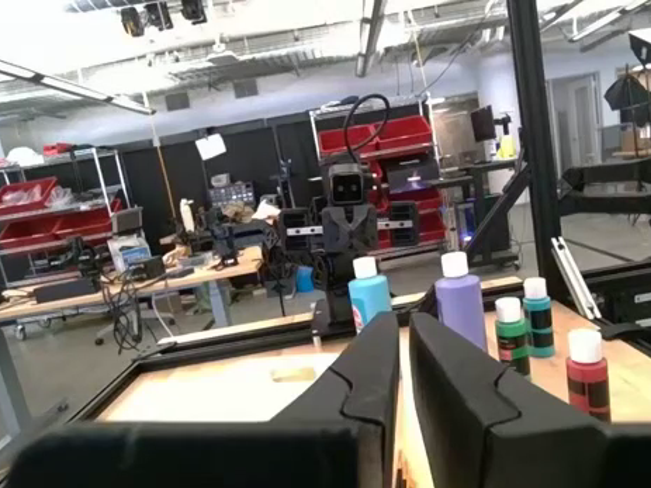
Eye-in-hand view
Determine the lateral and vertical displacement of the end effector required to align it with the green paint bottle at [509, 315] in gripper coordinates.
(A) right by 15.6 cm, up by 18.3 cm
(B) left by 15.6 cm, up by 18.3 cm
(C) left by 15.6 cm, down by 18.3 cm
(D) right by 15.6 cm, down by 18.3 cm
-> (D) right by 15.6 cm, down by 18.3 cm
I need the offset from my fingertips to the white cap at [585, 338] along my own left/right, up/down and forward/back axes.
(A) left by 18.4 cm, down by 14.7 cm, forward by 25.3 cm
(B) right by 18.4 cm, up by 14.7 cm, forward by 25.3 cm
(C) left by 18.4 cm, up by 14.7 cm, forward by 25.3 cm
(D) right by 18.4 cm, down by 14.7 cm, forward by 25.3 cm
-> (D) right by 18.4 cm, down by 14.7 cm, forward by 25.3 cm
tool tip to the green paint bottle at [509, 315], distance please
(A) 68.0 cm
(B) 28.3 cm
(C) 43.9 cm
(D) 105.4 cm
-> (C) 43.9 cm
